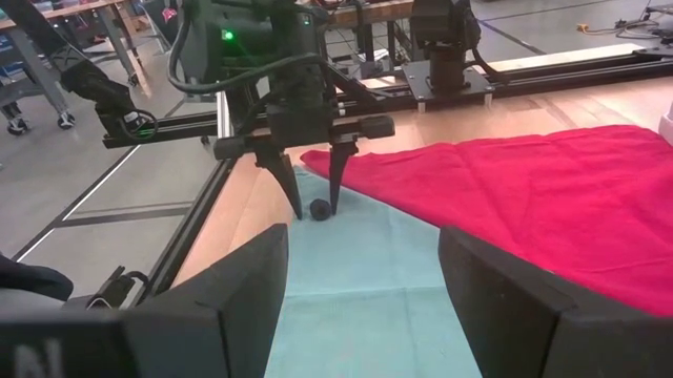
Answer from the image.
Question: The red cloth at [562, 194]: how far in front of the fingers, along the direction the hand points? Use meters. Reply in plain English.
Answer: Projected onto the approach axis, the distance from the fingertips to the red cloth at [562, 194] comes to 0.22 m.

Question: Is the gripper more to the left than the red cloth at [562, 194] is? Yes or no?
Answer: Yes

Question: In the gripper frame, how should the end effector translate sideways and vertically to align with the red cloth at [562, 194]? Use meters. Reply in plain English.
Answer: The alignment correction needed for the red cloth at [562, 194] in the end effector's frame is 0.22 m right and 0.07 m down.

